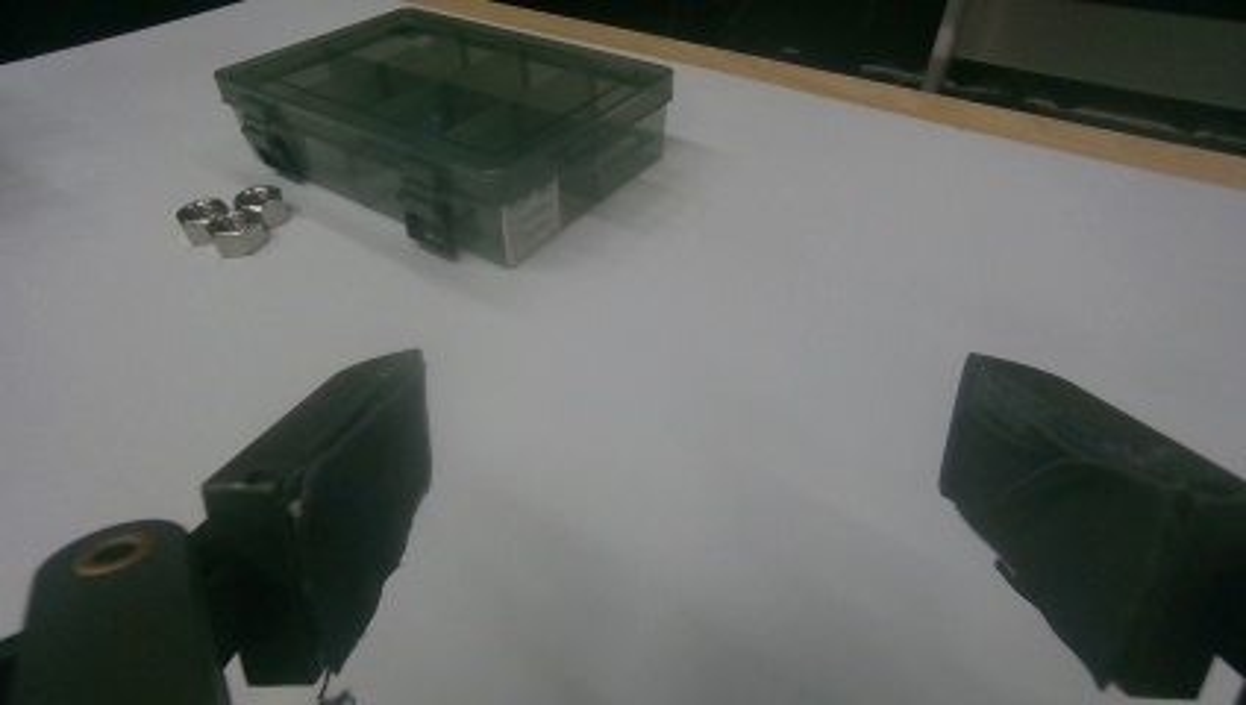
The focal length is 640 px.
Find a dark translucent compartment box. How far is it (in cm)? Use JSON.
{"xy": [474, 124], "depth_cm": 28.4}
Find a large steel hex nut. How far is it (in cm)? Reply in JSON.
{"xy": [239, 233], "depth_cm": 27.8}
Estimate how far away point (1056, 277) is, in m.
0.263
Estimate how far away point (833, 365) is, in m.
0.229
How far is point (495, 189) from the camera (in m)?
0.245
